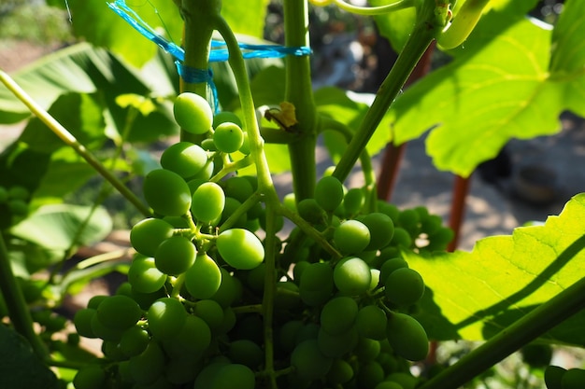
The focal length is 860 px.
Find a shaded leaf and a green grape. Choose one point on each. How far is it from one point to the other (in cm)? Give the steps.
Shaded leaf: pixel (64, 226), depth: about 56.9 cm
Green grape: pixel (166, 192), depth: about 27.7 cm
Offset across the image: about 11.3 cm
Depth offset = 56.9 - 27.7 = 29.2 cm
Total distance = sqrt(offset across the image^2 + depth offset^2) = sqrt(11.3^2 + 29.2^2) = 31.3 cm
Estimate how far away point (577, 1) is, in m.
0.440
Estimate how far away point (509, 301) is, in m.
0.334
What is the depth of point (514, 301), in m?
0.333
